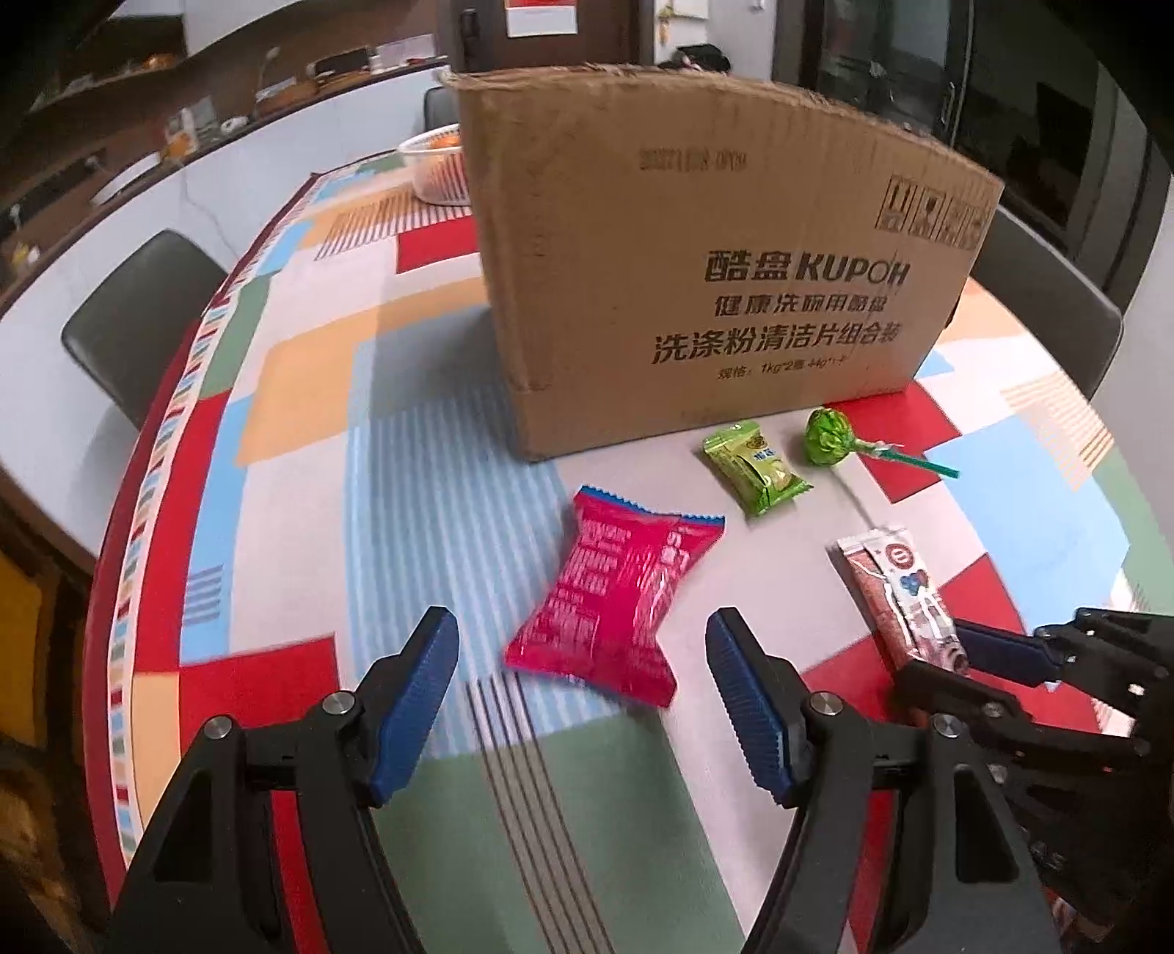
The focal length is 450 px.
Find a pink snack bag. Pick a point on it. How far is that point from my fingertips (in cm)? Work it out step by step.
Where the fingertips would meet: at (581, 616), depth ≈ 13.1 cm
Pink snack bag: at (593, 630), depth ≈ 13.3 cm
Forward = object depth − fingertip depth = 13.3 − 13.1 = 0.2 cm
Right of the fingertips ≈ 0.4 cm
Down from the fingertips ≈ 0.5 cm
Total distance = √(forward² + right² + down²) = √(0.2² + 0.4² + 0.5²) = 0.7 cm
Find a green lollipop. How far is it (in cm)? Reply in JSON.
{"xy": [829, 439], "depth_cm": 17.7}
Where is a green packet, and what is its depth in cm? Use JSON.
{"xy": [760, 475], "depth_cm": 17.3}
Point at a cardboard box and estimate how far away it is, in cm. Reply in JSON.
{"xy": [698, 249], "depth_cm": 12.2}
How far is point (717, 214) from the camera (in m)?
0.112
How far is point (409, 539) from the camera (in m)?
0.178
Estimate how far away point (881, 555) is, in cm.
15.8
